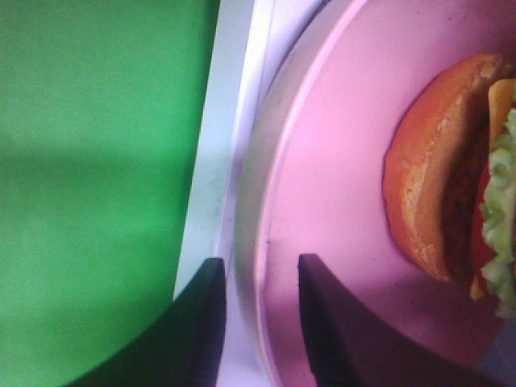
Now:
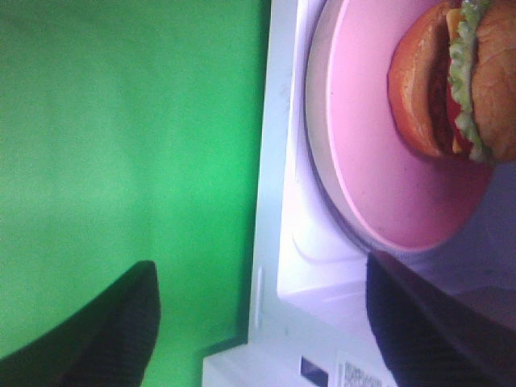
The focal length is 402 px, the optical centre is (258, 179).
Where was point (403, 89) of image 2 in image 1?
[405, 192]
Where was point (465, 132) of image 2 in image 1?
[495, 285]
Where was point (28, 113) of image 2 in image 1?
out of view
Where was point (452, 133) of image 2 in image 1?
[473, 272]
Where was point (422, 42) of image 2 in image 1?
[444, 122]
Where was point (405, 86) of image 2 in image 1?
[408, 189]
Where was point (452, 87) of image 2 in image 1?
[486, 222]
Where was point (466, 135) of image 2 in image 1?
[495, 290]
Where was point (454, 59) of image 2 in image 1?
[495, 177]
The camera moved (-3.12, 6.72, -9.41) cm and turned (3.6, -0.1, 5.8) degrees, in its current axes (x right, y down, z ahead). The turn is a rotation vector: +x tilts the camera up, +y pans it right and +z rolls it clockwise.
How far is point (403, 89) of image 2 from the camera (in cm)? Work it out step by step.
Match in image 1: (405, 192)
Lens distortion: small
Corrected for the turn = (405, 192) rotated by (-3.6, 0.1, -5.8) degrees = (408, 202)
Shift in y = 202 - 89 = 113 px
Pixels from centre = 202 - 179 = 23 px
Depth = (focal length × move down - pixels from centre × move ahead) / shift = (402 × 6.72 - 23 × (-9.41)) / 113 = (2701.44 - (-216.43)) / 113 = 2917.87 / 113 = 25.8 cm
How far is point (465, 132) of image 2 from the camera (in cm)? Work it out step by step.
Match in image 1: (495, 285)
Lens distortion: small
Corrected for the turn = (495, 285) rotated by (-3.6, 0.1, -5.8) degrees = (511, 287)
Shift in y = 287 - 132 = 155 px
Pixels from centre = 287 - 179 = 108 px
Depth = (focal length × move down - pixels from centre × move ahead) / shift = (402 × 6.72 - 108 × (-9.41)) / 155 = (2701.44 - (-1016.28)) / 155 = 3717.72 / 155 = 24.0 cm
